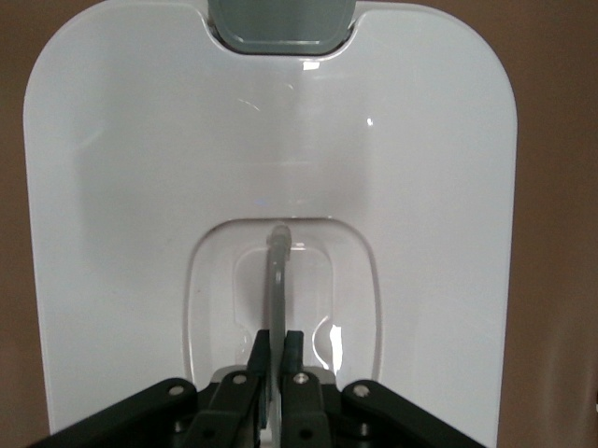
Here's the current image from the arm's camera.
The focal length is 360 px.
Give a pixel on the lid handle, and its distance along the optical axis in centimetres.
(277, 281), 16.1 centimetres

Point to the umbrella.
Umbrella not found.

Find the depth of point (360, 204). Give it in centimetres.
~16.8 centimetres.

